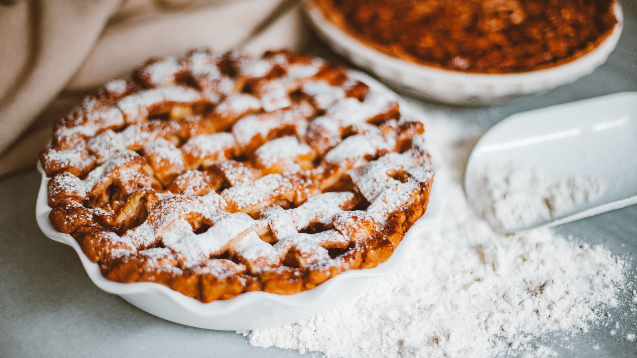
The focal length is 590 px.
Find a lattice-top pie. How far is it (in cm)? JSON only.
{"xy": [238, 174], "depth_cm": 39.5}
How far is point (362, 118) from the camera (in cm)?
45.0
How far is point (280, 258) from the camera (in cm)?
35.4
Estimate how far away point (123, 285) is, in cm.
32.8
